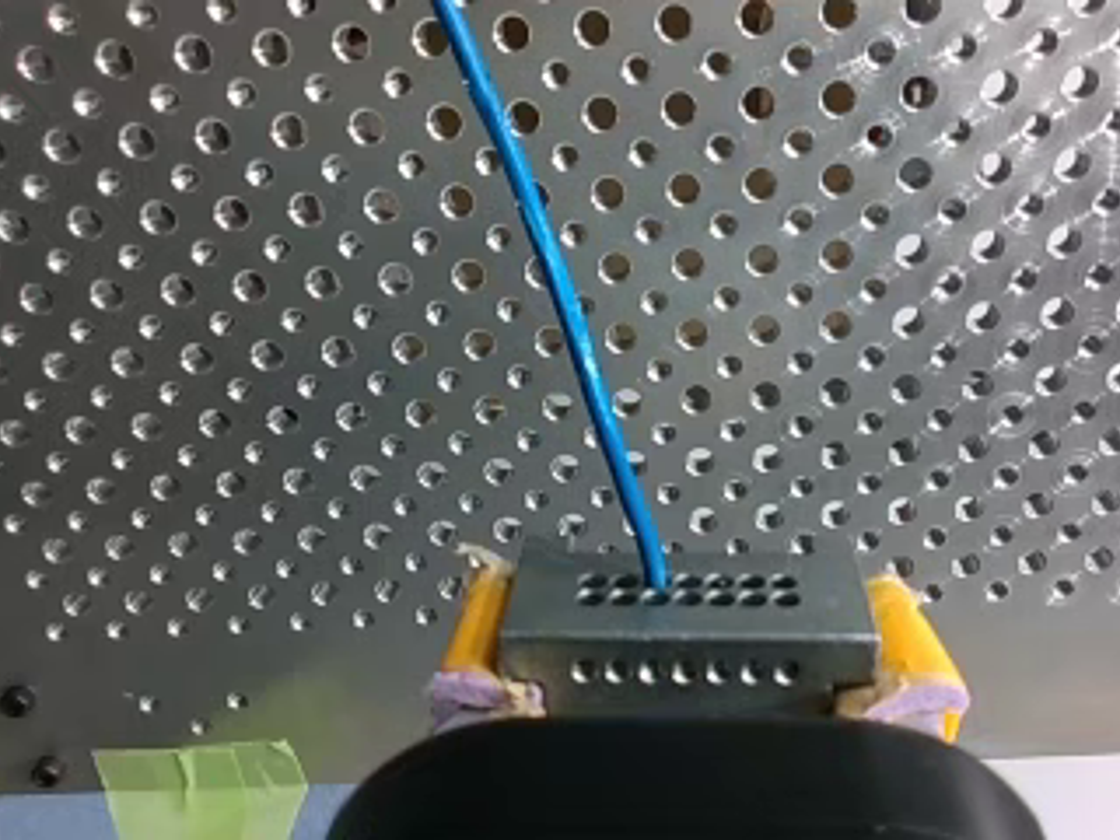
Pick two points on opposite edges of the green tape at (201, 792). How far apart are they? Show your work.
Real span ≈ 6.8 cm
Edges: (110, 791), (302, 791)
Span in the image = 302 − 110 = 192 px
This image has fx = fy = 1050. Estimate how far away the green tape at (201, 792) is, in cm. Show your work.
Depth = focal length × real span / span in the image = 1050 × 6.8 / 192 = 37.2 cm
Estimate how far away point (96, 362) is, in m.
0.300
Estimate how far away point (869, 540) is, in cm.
32.7
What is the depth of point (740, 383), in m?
0.300
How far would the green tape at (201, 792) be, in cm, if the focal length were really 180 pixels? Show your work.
Depth = focal length × real span / span in the image = 180 × 6.8 / 192 = 6.4 cm
